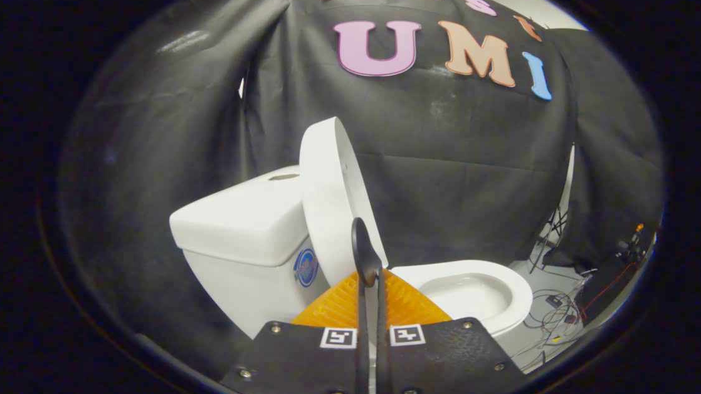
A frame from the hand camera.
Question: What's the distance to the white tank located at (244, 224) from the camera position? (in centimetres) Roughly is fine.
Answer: 13 cm

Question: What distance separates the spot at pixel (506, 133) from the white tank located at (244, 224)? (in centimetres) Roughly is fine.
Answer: 88 cm

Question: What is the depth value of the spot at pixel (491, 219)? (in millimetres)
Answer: 693 mm

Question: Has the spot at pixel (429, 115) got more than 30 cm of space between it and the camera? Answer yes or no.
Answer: Yes

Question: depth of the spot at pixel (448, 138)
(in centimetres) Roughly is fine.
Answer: 63 cm

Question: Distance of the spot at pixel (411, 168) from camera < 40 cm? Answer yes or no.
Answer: No

